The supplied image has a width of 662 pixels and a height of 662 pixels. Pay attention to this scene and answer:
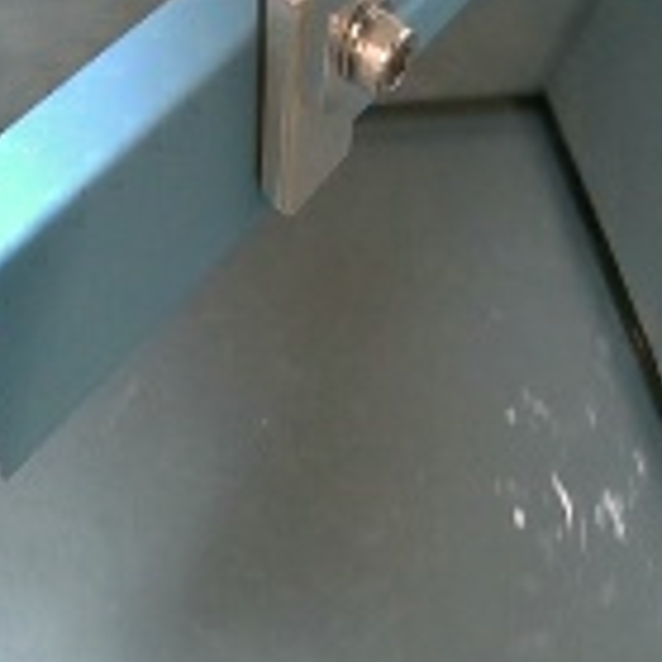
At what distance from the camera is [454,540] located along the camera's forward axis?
0.771 ft

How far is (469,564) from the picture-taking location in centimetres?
23.2

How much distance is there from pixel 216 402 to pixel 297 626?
6.0 centimetres

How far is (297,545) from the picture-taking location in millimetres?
227

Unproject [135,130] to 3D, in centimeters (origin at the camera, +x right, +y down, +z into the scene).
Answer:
(-3.0, -2.3, 11.1)

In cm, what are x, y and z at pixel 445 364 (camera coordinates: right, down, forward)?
(3.8, 0.8, 26.3)

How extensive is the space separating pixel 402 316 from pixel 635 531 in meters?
0.087

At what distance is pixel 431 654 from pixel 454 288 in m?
0.101

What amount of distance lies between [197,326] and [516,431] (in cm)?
10.9

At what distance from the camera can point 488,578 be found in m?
0.231

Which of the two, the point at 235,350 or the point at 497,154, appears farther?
the point at 497,154

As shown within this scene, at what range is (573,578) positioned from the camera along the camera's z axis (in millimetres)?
235

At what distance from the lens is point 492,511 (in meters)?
0.241

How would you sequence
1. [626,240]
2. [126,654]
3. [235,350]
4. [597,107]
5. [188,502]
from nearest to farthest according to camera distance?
[126,654] < [188,502] < [235,350] < [626,240] < [597,107]

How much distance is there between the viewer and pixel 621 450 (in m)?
0.258

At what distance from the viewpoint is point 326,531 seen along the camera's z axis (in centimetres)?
23.0

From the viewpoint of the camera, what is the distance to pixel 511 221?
0.297m

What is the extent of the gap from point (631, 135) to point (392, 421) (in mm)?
124

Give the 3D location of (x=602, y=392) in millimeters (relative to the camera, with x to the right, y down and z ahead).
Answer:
(90, 15, 267)

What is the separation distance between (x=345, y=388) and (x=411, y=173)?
8.3 cm

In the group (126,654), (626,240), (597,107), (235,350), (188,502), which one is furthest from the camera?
(597,107)

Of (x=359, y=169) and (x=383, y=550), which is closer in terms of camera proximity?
(x=383, y=550)

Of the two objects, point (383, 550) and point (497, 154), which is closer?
point (383, 550)
